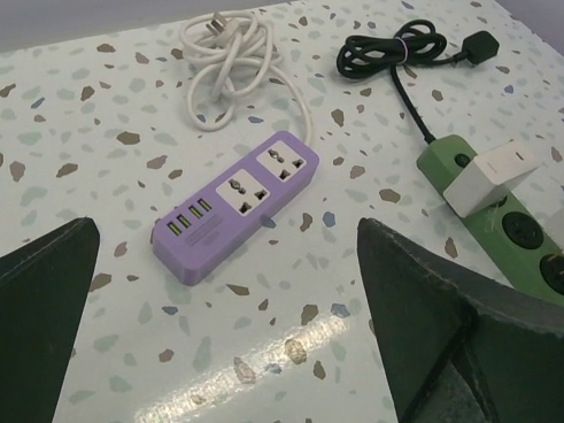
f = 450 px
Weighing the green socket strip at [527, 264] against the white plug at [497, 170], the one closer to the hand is the white plug.
